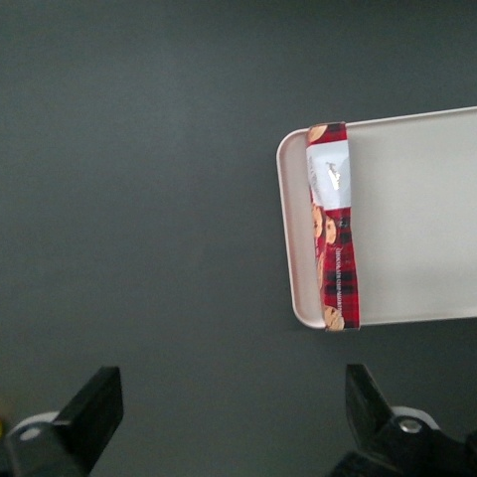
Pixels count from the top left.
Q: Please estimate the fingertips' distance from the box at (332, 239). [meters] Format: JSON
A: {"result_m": 0.265}
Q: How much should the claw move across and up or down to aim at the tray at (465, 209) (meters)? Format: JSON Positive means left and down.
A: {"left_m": -0.265, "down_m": -0.043}
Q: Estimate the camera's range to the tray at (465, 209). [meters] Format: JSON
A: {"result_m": 0.467}
